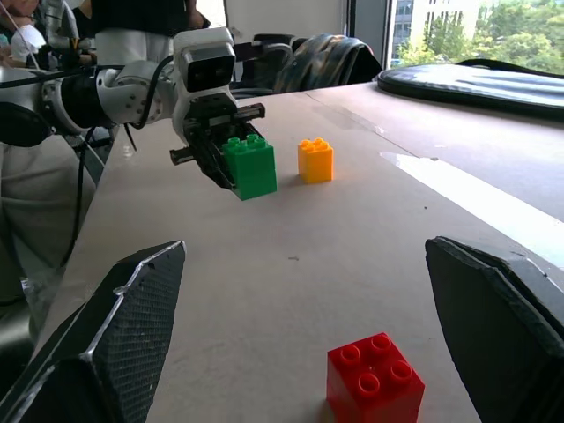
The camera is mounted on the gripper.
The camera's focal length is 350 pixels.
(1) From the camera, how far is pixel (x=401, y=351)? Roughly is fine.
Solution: 192 mm
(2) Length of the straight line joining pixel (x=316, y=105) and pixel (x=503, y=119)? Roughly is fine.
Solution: 323 mm
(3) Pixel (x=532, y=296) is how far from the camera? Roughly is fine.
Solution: 64 mm
